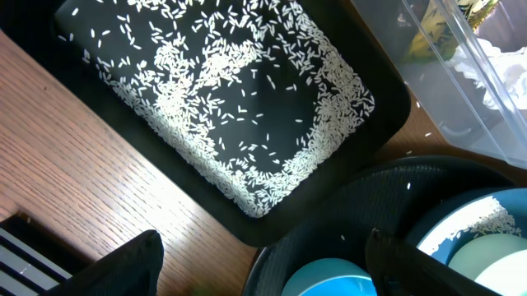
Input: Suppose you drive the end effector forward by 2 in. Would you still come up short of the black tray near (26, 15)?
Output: Yep
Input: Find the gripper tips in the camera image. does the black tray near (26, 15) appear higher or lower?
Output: Higher
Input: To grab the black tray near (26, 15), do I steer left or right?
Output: Left
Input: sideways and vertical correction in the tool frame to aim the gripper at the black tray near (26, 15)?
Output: Left: 6.9 in, then up: 2.9 in
